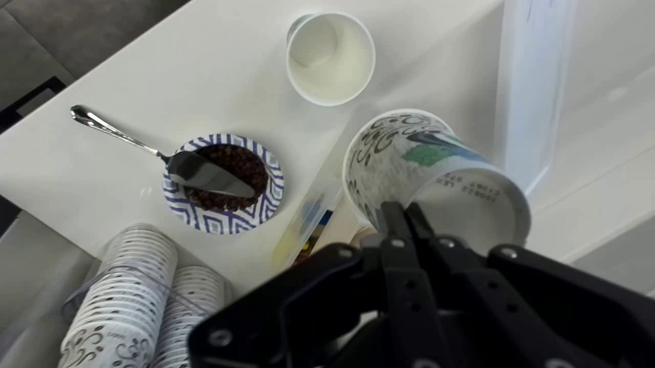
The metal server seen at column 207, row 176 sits 0.470 m from the camera.
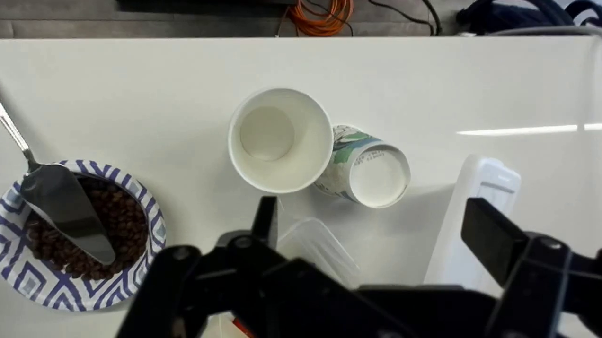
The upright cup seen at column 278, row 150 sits 0.397 m from the camera.
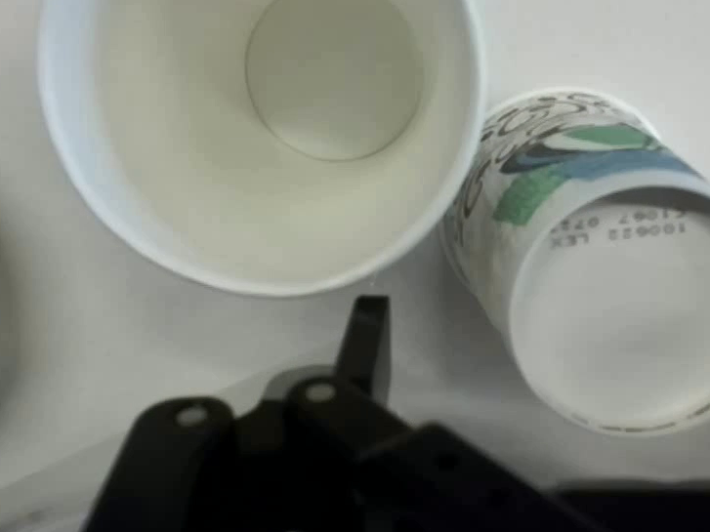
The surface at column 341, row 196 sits 0.221 m from the camera.
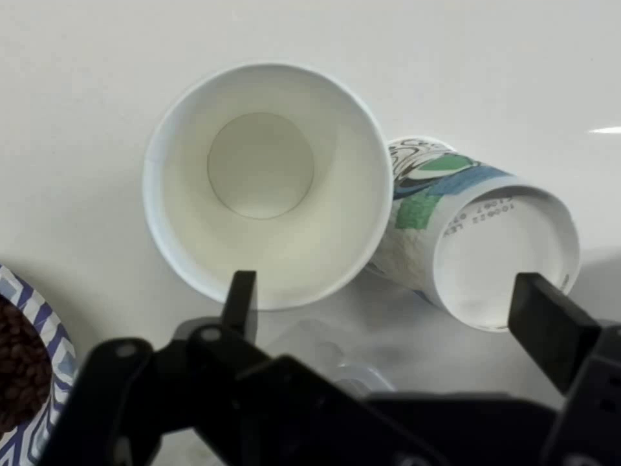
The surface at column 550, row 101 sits 0.291 m from the camera.
